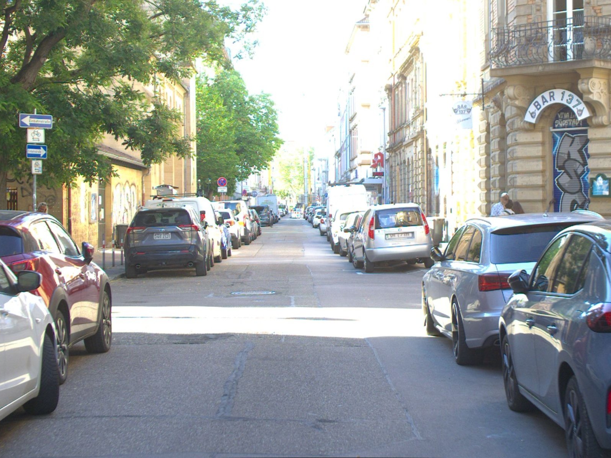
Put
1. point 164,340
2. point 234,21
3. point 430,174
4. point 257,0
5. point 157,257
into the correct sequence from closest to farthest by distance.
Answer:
point 164,340, point 157,257, point 257,0, point 234,21, point 430,174

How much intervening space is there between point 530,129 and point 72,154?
1089cm

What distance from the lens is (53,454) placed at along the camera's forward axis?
8.18 meters

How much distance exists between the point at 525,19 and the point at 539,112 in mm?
2622

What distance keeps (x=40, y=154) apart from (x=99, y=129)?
1.72m

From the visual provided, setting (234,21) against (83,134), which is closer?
(83,134)

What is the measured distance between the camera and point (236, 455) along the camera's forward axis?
805 centimetres

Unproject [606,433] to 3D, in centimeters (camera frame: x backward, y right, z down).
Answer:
(-691, 159, 107)

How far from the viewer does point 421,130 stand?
205 ft

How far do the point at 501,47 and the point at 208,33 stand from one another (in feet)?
29.3

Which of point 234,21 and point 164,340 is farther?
point 234,21

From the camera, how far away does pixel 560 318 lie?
24.3 ft

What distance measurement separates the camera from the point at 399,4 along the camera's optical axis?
7580 cm

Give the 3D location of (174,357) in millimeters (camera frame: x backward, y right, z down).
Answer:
(-13443, -1343, 1309)

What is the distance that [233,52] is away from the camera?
37.4 m

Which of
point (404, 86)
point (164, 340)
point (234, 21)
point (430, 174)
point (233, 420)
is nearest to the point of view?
point (233, 420)

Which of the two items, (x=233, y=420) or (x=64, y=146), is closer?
(x=233, y=420)

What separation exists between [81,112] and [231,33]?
5.63 meters

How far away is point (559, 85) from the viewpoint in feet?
100

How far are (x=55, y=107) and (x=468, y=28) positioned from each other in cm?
1860

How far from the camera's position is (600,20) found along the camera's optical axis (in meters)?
29.6

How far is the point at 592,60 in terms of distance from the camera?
1183 inches

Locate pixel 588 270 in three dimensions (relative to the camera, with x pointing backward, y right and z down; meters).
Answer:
(-7.77, 1.68, 0.24)
